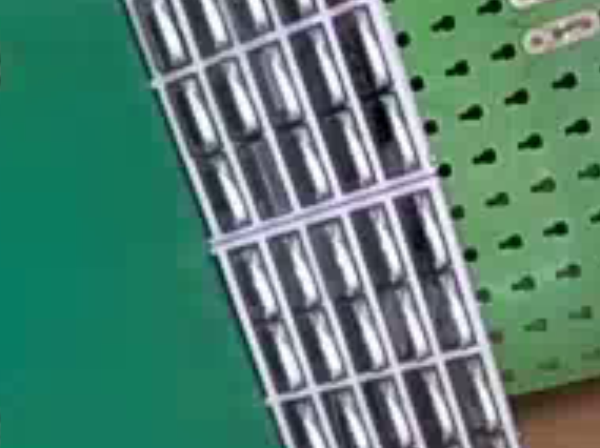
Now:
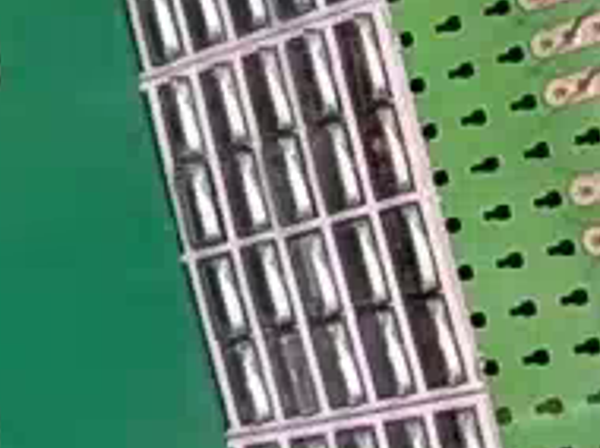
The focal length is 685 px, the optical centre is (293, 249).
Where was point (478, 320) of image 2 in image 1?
[431, 127]
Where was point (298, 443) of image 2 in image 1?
[274, 240]
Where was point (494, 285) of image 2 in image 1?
[444, 94]
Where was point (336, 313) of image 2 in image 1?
[299, 120]
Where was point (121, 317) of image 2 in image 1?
[103, 127]
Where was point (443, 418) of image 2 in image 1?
[402, 201]
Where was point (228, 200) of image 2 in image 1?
[189, 22]
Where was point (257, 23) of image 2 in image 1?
out of view
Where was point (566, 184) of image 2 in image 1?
out of view
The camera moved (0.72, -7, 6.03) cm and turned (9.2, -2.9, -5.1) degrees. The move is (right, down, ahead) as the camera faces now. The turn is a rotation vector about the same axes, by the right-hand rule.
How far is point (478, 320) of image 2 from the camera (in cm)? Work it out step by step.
Same point in image 1: (431, 127)
Lens distortion: small
Without the rotation = (431, 127) rotated by (-9.2, 2.9, 5.1) degrees = (471, 252)
Disparity in y = 252 − 320 = -68 px
Pixels from centre = 252 − 249 = 3 px
Depth = (focal length × move down − pixels from centre × move ahead) ÷ disparity = (685 × (-7) − 3 × 6.03) ÷ (-68) = (-4795 − 18.09) ÷ (-68) = -4813.09 ÷ (-68) = 70.8 cm
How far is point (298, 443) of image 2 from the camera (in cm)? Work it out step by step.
Same point in image 1: (274, 240)
Lens distortion: small
Without the rotation = (274, 240) rotated by (-9.2, 2.9, 5.1) degrees = (305, 350)
Disparity in y = 350 − 443 = -93 px
Pixels from centre = 350 − 249 = 101 px
Depth = (focal length × move down − pixels from centre × move ahead) ÷ disparity = (685 × (-7) − 101 × 6.03) ÷ (-93) = (-4795 − 609.03) ÷ (-93) = -5404.03 ÷ (-93) = 58.1 cm
